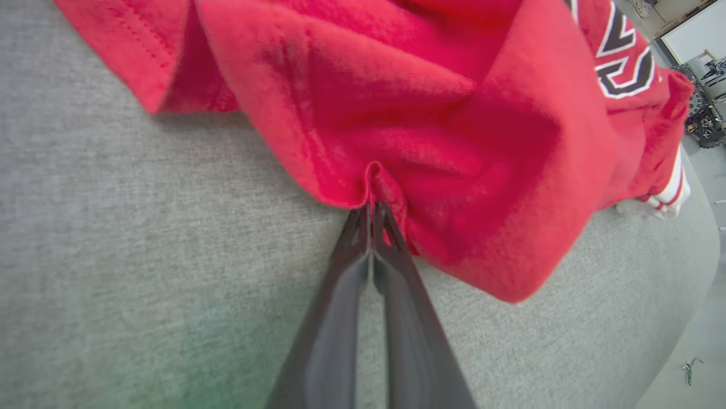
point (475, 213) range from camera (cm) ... 8.3
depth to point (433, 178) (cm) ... 9.2
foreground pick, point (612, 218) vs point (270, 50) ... point (270, 50)
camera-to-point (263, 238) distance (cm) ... 8.8
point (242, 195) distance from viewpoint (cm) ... 8.9
